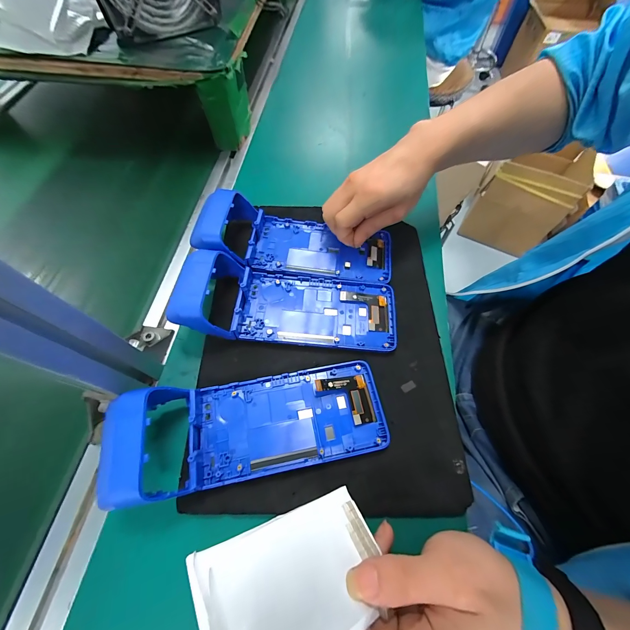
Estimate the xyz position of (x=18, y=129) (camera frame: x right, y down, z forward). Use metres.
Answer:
(-0.553, -0.346, 0.530)

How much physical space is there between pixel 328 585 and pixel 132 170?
53.7cm

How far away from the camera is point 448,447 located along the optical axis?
256 mm

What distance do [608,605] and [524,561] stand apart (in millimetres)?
63

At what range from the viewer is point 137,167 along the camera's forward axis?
1.409ft

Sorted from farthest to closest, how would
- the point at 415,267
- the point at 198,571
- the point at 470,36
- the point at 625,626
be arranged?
the point at 470,36 > the point at 415,267 > the point at 625,626 > the point at 198,571

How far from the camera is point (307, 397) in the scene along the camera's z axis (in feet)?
0.877

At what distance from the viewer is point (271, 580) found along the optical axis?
15.7 cm

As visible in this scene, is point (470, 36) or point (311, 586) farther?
point (470, 36)

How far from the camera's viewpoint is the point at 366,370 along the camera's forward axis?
0.921 ft

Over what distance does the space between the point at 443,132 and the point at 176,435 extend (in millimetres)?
402

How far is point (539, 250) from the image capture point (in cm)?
32.4

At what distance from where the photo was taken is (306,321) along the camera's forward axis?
305 mm

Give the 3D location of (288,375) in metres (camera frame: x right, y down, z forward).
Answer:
(-0.026, 0.058, 0.275)

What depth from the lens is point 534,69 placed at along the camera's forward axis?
0.995 ft

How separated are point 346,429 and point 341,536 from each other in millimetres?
77

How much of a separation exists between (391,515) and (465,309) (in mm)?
382

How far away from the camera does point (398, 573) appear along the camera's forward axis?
0.553 ft

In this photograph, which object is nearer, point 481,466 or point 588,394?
point 588,394

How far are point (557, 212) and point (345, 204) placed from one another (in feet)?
4.100

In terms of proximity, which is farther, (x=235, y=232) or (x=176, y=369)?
(x=235, y=232)

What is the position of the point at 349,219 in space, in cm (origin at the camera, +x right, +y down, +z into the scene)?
(3.7, -10.0, 29.9)

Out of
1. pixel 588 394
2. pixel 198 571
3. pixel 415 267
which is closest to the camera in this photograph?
pixel 198 571
